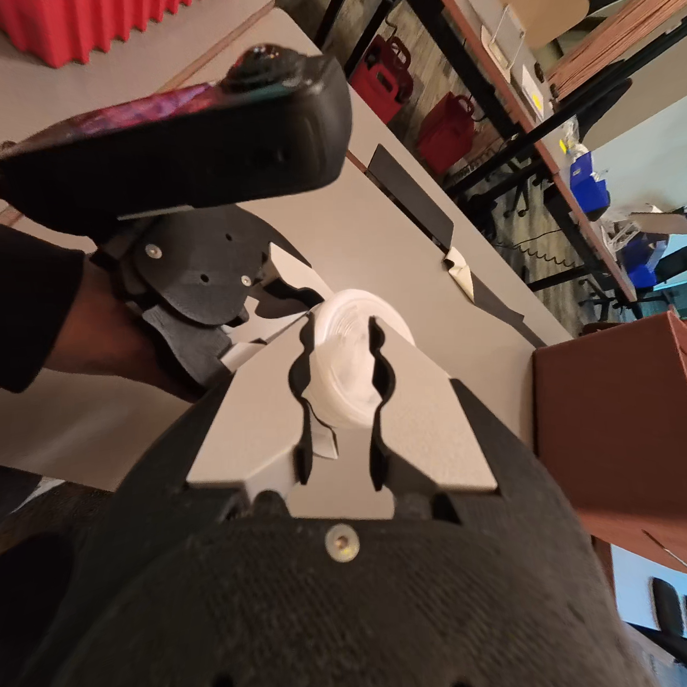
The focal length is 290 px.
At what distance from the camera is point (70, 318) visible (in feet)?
0.401

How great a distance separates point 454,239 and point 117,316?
70.7cm

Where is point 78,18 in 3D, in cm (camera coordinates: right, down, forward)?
(-23.9, -29.4, 26.0)

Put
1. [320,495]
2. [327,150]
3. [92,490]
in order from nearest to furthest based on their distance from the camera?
[327,150] → [320,495] → [92,490]

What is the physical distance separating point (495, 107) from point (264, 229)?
186.0 centimetres

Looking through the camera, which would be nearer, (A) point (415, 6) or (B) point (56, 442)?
(B) point (56, 442)

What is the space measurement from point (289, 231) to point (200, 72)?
232 mm

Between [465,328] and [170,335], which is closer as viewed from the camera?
[170,335]

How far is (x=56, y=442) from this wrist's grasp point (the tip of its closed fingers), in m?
0.265

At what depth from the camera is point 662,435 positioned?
0.494 m

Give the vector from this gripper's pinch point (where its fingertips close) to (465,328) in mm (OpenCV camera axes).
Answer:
(266, -18, 474)

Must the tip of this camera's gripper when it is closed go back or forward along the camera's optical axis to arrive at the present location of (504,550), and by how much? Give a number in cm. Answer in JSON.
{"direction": "back", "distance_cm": 10.3}

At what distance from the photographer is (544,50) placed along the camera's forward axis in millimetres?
4972

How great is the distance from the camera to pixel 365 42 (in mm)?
1567

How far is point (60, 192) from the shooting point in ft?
0.301

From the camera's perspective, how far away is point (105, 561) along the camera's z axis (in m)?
0.051

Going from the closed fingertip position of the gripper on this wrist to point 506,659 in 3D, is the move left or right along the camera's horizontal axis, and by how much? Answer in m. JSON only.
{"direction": "right", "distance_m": 0.022}

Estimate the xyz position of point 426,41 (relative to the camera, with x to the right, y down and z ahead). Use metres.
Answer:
(0.778, -2.839, 2.708)

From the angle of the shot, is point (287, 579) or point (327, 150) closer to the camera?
point (287, 579)

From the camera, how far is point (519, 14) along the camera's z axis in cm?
123.0

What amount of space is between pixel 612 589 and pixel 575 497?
347 mm

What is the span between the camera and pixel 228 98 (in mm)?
71

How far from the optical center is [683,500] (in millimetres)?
445

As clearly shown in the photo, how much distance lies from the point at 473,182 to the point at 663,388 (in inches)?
55.25

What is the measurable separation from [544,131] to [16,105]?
1.604 metres

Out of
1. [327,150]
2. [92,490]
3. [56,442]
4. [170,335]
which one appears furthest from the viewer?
[92,490]

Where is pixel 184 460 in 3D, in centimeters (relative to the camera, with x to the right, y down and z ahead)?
(-3.7, 2.7, 6.7)
